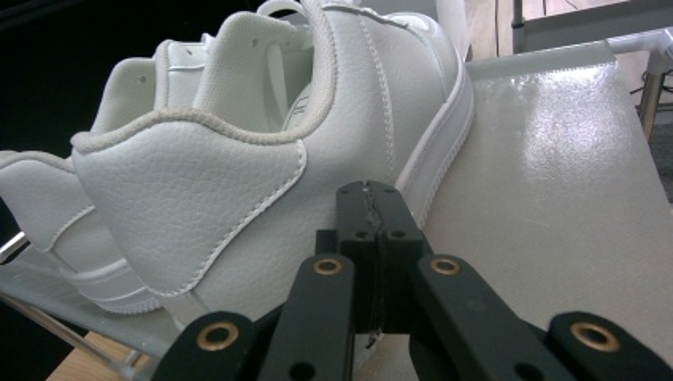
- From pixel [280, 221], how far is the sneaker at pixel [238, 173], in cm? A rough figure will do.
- Around 2 cm
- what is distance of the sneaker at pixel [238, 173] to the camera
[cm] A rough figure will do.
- Around 9 cm
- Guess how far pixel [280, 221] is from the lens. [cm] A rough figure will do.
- Around 10 cm
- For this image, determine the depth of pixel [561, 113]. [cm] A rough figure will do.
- Around 20 cm
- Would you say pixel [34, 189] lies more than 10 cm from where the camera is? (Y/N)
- Y
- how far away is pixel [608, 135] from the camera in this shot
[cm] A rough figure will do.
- Around 17 cm
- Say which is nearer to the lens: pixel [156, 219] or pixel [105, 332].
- Pixel [156, 219]
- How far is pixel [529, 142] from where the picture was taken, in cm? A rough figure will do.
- Around 19 cm
